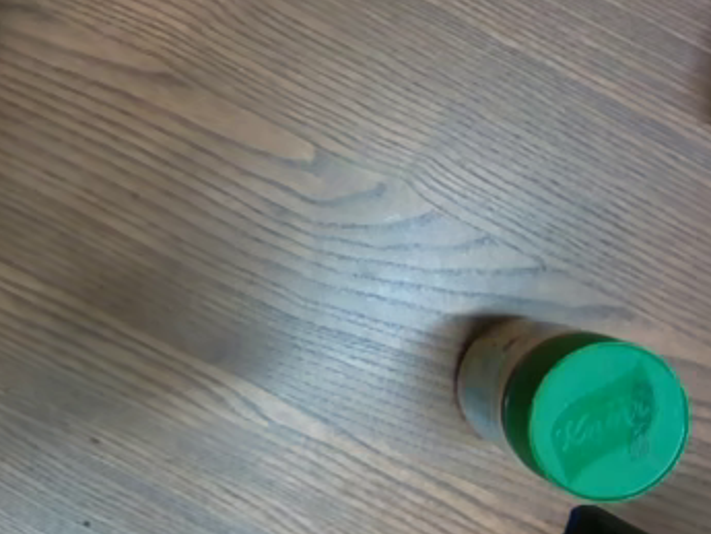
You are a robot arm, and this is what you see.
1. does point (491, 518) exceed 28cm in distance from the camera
Yes
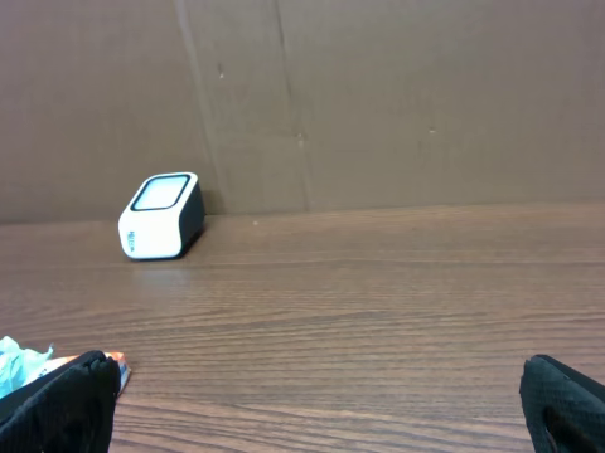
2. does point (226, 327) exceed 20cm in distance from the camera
Yes
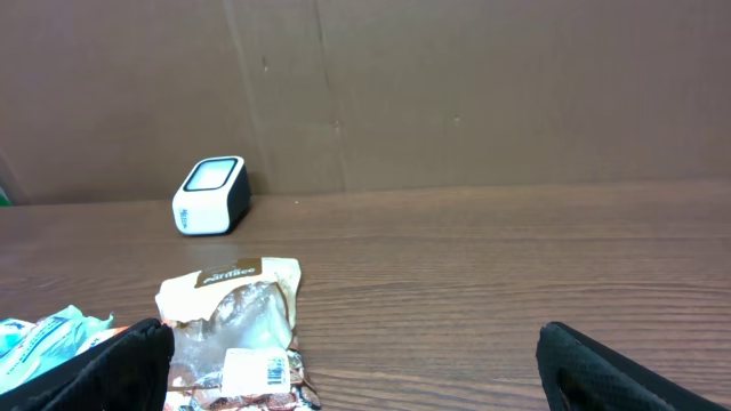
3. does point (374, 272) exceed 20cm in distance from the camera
Yes
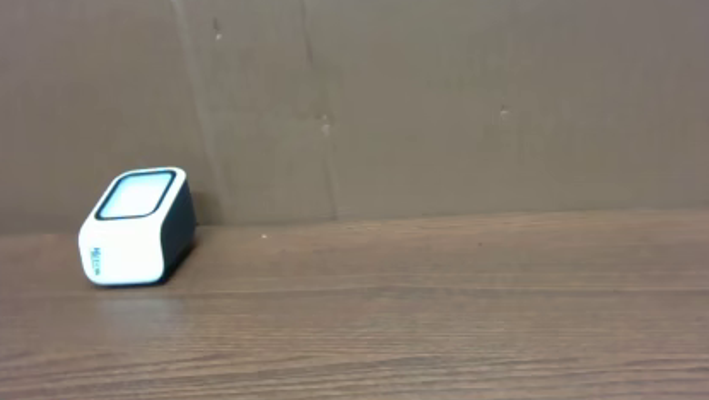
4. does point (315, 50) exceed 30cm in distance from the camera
Yes
